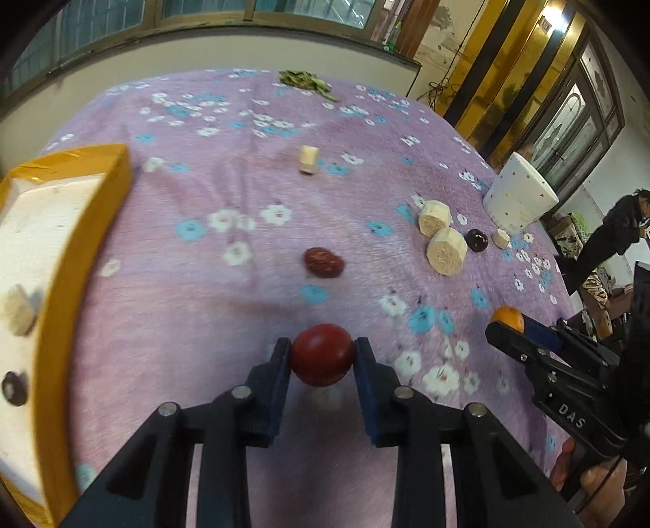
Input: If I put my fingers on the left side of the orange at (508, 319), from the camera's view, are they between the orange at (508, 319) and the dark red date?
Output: yes
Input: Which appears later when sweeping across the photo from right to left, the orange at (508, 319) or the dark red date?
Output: the dark red date
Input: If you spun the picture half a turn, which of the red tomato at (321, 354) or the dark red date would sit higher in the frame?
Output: the red tomato
